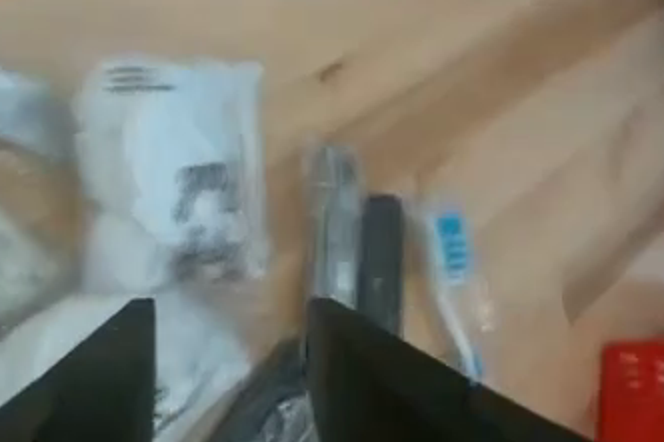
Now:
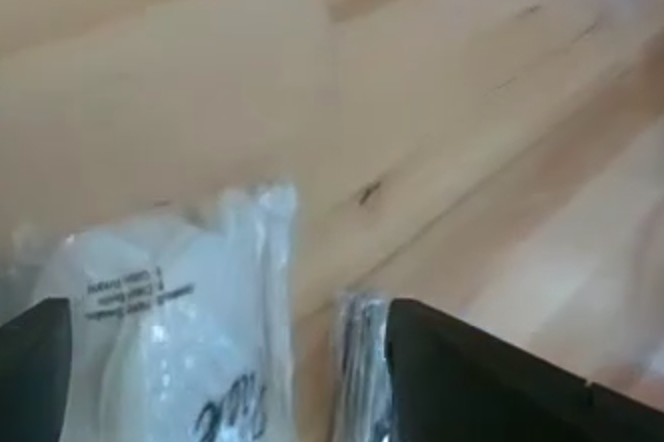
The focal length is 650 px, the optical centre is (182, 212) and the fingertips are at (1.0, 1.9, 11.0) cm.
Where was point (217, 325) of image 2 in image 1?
[193, 121]
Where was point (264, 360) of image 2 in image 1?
[234, 164]
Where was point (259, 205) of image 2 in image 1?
[231, 68]
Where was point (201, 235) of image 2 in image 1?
[177, 66]
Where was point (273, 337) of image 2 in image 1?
[243, 150]
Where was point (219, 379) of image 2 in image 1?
[195, 154]
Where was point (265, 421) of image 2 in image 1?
[236, 204]
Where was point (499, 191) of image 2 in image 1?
[455, 81]
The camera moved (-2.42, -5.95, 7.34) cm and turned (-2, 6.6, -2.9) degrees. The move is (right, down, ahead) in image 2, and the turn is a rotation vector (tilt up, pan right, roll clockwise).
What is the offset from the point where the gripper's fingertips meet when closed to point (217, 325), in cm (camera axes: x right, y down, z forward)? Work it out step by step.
Same point in image 1: (193, 121)
Lens distortion: small
Corrected for the turn = (193, 121) rotated by (2, -6.6, 2.9) degrees = (123, 96)
Shift in y = 96 − 325 = -229 px
Pixels from centre = 96 − 212 = -116 px
Depth = (focal length × move down − pixels from centre × move ahead) ÷ shift = (650 × (-5.95) − (-116) × 7.34) ÷ (-229) = (-3867.5 − (-851.44)) ÷ (-229) = -3016.06 ÷ (-229) = 13.2 cm
Right of the camera = (x − centre x) × depth ÷ focal length = (217 − 182) × 13.2 ÷ 650 = 0.7 cm
Down from the camera = (y − centre y) × depth ÷ focal length = (325 − 212) × 13.2 ÷ 650 = 2.3 cm
Offset = (right, down, depth) − fingertips = (0.7, 2.3, 13.2) − (1.0, 1.9, 11.0) = (-0.3, 0.4, 2.2) cm
Would closing now pinch that exact spot? no
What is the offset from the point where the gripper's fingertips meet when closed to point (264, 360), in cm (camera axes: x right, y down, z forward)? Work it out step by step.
Same point in image 1: (234, 164)
Lens distortion: small
Corrected for the turn = (234, 164) rotated by (2, -6.6, 2.9) degrees = (162, 142)
Shift in y = 142 − 360 = -218 px
Pixels from centre = 142 − 212 = -70 px
Depth = (focal length × move down − pixels from centre × move ahead) ÷ shift = (650 × (-5.95) − (-70) × 7.34) ÷ (-218) = (-3867.5 − (-513.8)) ÷ (-218) = -3353.7 ÷ (-218) = 15.4 cm
Right of the camera = (x − centre x) × depth ÷ focal length = (264 − 182) × 15.4 ÷ 650 = 1.9 cm
Down from the camera = (y − centre y) × depth ÷ focal length = (360 − 212) × 15.4 ÷ 650 = 3.5 cm
Offset = (right, down, depth) − fingertips = (1.9, 3.5, 15.4) − (1.0, 1.9, 11.0) = (0.9, 1.6, 4.4) cm
Would closing now pinch that exact spot? no
